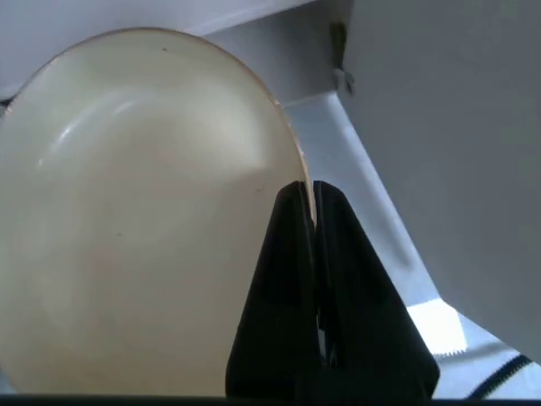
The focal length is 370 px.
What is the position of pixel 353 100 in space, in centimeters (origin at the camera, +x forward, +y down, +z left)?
(55.2, -15.4, -12.5)

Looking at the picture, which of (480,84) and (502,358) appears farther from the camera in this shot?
(502,358)

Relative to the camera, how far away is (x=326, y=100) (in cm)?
73.3

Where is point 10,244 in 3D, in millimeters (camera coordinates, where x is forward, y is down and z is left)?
(162, 18, 112)

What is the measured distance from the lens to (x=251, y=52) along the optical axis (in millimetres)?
625

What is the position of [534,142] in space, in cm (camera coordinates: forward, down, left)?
(21.3, -3.6, -15.7)

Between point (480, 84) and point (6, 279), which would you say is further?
point (480, 84)

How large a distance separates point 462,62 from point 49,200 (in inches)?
10.26

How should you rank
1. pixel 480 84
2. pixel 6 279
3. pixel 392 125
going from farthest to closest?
pixel 392 125 → pixel 480 84 → pixel 6 279

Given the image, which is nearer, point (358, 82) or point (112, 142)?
point (112, 142)

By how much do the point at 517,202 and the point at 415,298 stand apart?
1.772 feet

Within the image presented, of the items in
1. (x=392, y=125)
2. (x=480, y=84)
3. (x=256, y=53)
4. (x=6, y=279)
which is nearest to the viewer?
(x=6, y=279)

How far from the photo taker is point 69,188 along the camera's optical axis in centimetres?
17.0

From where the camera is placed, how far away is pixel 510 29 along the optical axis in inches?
7.56

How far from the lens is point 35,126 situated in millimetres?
160

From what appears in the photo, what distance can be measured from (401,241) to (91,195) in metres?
0.674

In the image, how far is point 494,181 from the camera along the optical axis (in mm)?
275

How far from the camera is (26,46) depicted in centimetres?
36.8

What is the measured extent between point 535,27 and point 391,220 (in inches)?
23.21

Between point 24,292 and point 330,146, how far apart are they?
644mm

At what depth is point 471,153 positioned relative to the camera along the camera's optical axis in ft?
0.949

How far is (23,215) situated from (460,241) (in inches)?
15.59

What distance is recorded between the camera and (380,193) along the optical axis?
738 millimetres
